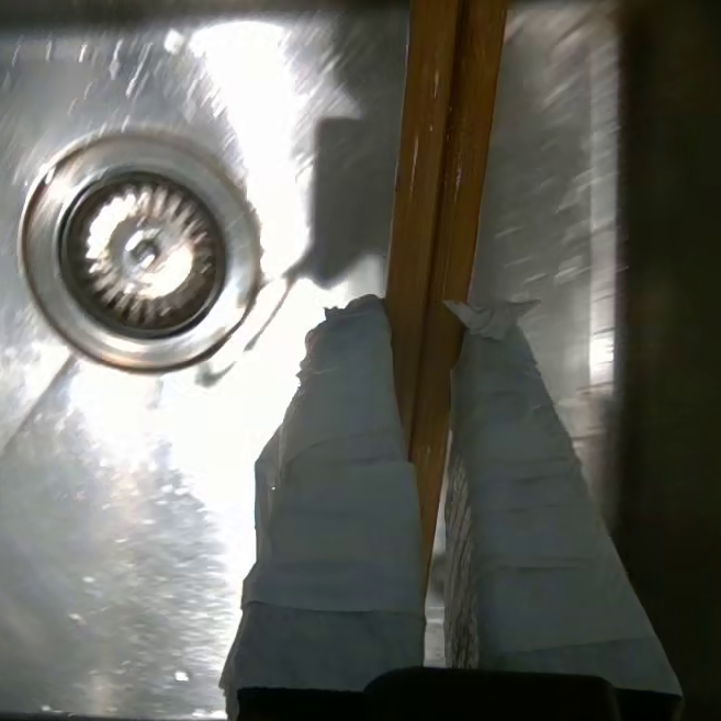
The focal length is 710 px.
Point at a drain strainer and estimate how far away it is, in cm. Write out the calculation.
Pixel: (141, 250)
Endpoints: (48, 173), (231, 332)
Size in pixels = sqrt((231 - 48)**2 + (332 - 173)**2) = 242 px
Real size ~ 11.6 cm
Distance = focal length * real size / size in pixels = 710 * 11.6 / 242 = 34.0 cm
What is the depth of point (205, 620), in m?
0.383
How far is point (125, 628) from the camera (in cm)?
38.3
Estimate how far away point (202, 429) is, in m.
0.374
